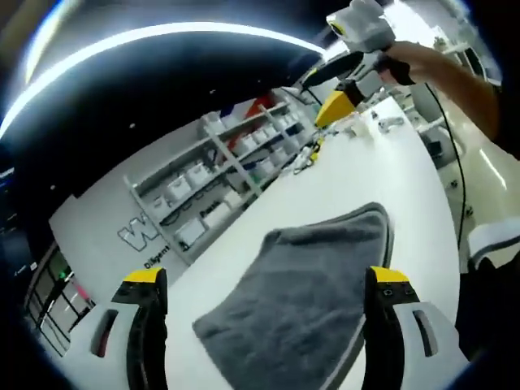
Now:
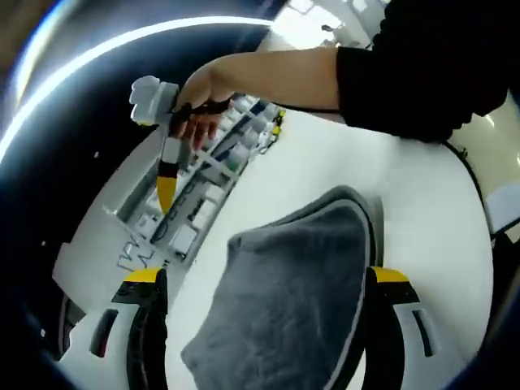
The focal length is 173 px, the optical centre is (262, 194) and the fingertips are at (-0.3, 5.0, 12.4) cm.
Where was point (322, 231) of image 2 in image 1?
[355, 230]
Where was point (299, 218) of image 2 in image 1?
[337, 221]
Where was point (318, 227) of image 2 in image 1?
[353, 228]
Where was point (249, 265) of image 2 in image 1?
[285, 253]
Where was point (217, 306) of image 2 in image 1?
[243, 286]
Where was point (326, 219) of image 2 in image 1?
[359, 224]
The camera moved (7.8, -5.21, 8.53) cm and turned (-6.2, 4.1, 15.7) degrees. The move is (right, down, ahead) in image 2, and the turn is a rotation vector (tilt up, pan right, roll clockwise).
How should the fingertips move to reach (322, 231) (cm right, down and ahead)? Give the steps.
Match in image 1: (355, 230)
Lens distortion: significant, but it mostly cancels in the depth
With the camera's turn undone = (355, 230) rotated by (6.2, -4.1, -15.7) degrees = (342, 187)
Shift in y = 187 - 231 = -44 px
Pixels from centre = 187 - 194 = -7 px
Depth = (focal length × move down - pixels from centre × move ahead) / shift = (173 × (-5.21) - (-7) × 8.53) / (-44) = (-901.33 - (-59.71)) / (-44) = -841.62 / (-44) = 19.1 cm
Right of the camera ≈ 7.0 cm
Down from the camera ≈ 4.3 cm
Offset = (right, down, depth) - fingertips = (7.0, 4.3, 19.1) - (-0.3, 5.0, 12.4) = (7.3, -0.7, 6.7) cm
Between the fingers? no
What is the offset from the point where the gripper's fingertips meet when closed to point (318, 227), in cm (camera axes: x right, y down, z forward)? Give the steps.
Match in image 1: (353, 228)
Lens distortion: significant, but it mostly cancels in the depth
With the camera's turn undone = (353, 228) rotated by (6.2, -4.1, -15.7) degrees = (340, 185)
Shift in y = 185 - 227 = -42 px
Pixels from centre = 185 - 194 = -9 px
Depth = (focal length × move down - pixels from centre × move ahead) / shift = (173 × (-5.21) - (-9) × 8.53) / (-42) = (-901.33 - (-76.77)) / (-42) = -824.56 / (-42) = 19.6 cm
Right of the camera ≈ 6.6 cm
Down from the camera ≈ 4.0 cm
Offset = (right, down, depth) - fingertips = (6.6, 4.0, 19.6) - (-0.3, 5.0, 12.4) = (6.9, -1.0, 7.2) cm
Between the fingers? no
